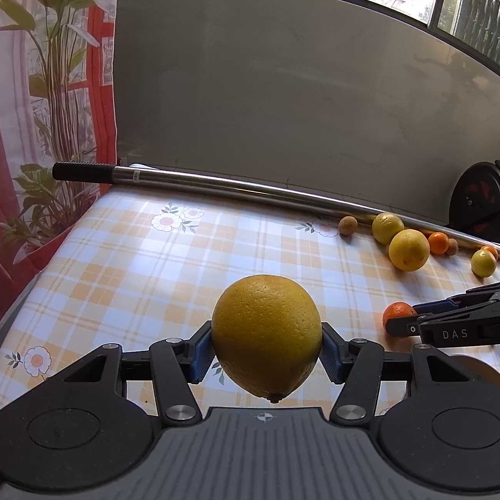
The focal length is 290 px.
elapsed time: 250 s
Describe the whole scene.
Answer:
A dark gripper holds a yellow fruit between its two fingers over a table covered in a pale checked cloth with flowers. More yellow and orange fruits, some small brown round items and part of another dark gripper are on the right, and a metal pole with a black handle lies along the back. A grey panel stands behind the table, and a curtain printed with plants hangs on the left.
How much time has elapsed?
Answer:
250 s
The checked tablecloth located at (124, 268) and the large yellow lemon located at (265, 338): which one is nearer to the camera?
Answer:
The large yellow lemon
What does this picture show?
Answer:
A gripper holds a round yellow fruit above a table with a checked, flowered cover, with more fruit lying further back.
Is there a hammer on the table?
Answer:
No, there isn't.
How much jaw opening does the large yellow lemon located at (265, 338) require? Give it in cm. Round it.
Answer:
~5 cm
